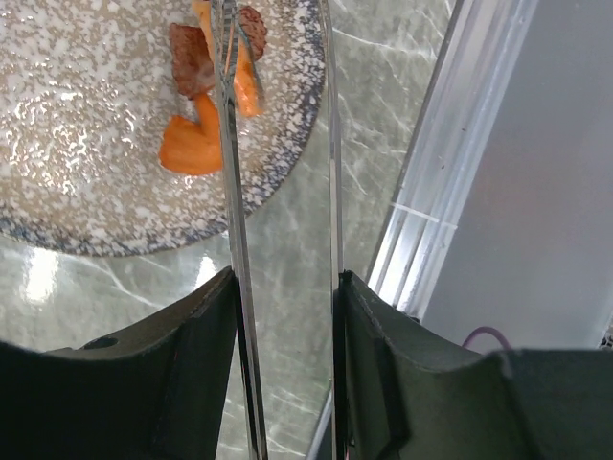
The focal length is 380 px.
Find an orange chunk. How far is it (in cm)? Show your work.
Location: (188, 152)
Opposite edges: (163, 140), (221, 154)
Size in pixels = √((221 - 163)² + (154 - 140)²) = 60 px
Physical size ≈ 3.9 cm
Distance = focal length · physical size / size in pixels = 380 · 3.9 / 60 = 24.7 cm
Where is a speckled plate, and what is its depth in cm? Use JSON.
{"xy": [90, 98], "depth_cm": 23.9}
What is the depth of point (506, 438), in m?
0.03
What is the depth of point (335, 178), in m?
0.34
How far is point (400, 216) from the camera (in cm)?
37.7
